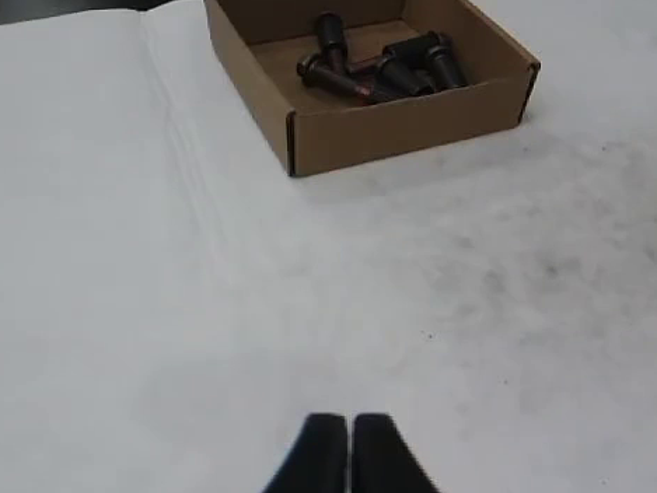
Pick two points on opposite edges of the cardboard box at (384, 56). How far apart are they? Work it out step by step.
Physical size ≈ 16.3 cm
Edges: (236, 87), (504, 33)
Apparent size = √((504 − 236)² + (87 − 33)²) = 273 px
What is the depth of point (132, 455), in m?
0.257
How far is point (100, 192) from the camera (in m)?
0.363
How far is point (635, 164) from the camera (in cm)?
39.8
